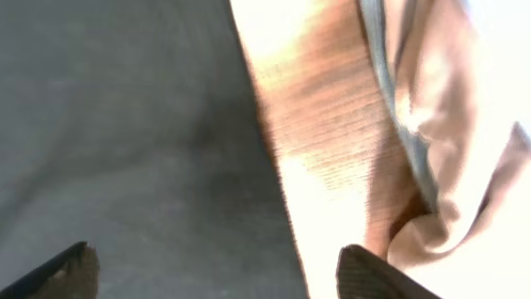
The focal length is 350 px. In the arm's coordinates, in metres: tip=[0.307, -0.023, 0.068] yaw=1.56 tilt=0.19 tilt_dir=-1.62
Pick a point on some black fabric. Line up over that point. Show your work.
Black fabric: at (68, 135)
Where the gripper would land: (247, 146)
Error right in the picture ≈ -0.094 m
Error up in the picture ≈ -0.004 m
Picture right, in the arm's axes = (cos(yaw), sin(yaw)) = (cos(1.56), sin(1.56)) = (0.011, 1.000)
Picture up, in the arm's axes = (-sin(yaw), cos(yaw)) = (-1.000, 0.011)
Move = error right × picture right + error up × picture up = -0.094 × (0.011, 1.000) + (-0.004) × (-1.000, 0.011) = (0.003, -0.094) m
New position = tip + move = (0.307, -0.023) + (0.003, -0.094) = (0.310, -0.117) m
Length of the move = √(0.003² + (-0.094)²) = 0.094 m
Already lined up (within 0.02 m)? 0.094 ≥ 0.02, so no
